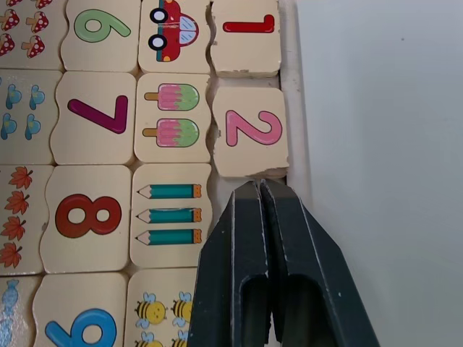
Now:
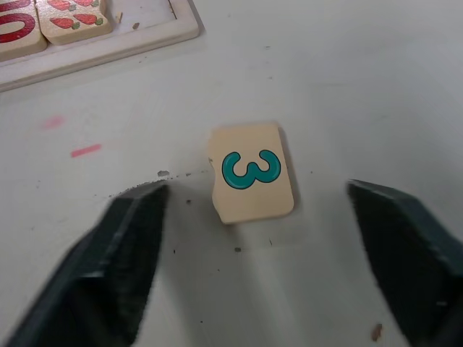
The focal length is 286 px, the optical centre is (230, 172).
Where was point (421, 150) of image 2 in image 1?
out of view
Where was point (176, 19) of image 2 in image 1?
out of view
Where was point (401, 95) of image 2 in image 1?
out of view
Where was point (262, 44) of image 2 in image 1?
out of view
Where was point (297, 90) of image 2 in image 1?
out of view
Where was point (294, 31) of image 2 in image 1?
out of view
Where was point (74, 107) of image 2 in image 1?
out of view
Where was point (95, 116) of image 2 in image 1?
out of view
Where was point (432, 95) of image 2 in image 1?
out of view
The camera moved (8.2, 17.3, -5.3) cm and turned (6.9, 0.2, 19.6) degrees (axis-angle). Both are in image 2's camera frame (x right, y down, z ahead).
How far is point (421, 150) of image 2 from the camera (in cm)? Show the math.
In image 1: out of view, so can't triangulate
Depth ≈ 11.0 cm
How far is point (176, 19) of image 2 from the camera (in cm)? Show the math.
In image 1: out of view, so can't triangulate
Depth ≈ 12.8 cm
